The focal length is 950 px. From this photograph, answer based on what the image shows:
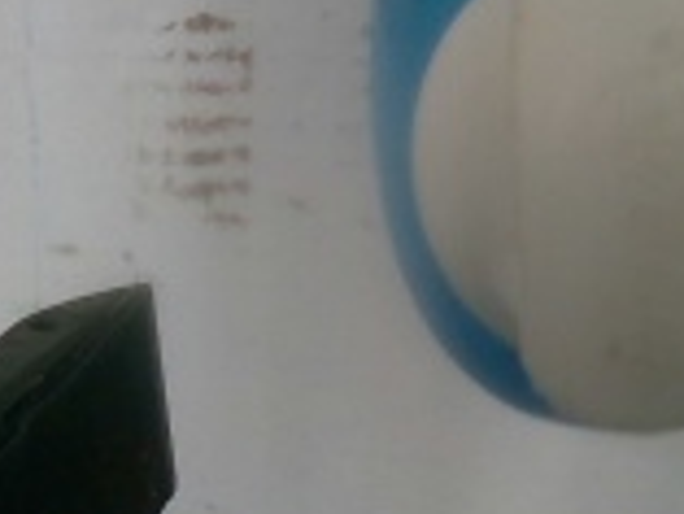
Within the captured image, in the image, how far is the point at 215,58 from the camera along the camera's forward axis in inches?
12.95

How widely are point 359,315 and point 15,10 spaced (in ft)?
0.513

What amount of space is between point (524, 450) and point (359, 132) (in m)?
0.126

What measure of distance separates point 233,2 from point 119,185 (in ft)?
0.246

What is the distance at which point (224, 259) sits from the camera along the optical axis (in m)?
0.341

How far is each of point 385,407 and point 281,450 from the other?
1.66 inches

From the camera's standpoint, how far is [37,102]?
344mm

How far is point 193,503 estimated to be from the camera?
1.180ft

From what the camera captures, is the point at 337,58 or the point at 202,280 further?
the point at 202,280

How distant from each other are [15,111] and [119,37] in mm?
46

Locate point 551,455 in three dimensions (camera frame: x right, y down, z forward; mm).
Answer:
(75, 71, 329)

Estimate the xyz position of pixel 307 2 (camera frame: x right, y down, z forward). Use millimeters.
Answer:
(-10, -85, 320)

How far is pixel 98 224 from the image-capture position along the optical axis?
34.8 cm

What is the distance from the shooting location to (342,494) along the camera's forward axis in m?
0.347

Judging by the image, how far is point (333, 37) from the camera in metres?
0.320

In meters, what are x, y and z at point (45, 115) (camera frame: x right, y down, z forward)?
(-0.100, -0.049, 0.345)

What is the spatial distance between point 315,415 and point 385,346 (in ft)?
0.120

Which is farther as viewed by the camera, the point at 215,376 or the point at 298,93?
the point at 215,376

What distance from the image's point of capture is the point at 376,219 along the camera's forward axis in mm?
327

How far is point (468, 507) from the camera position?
339mm

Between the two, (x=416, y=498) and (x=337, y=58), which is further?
(x=416, y=498)
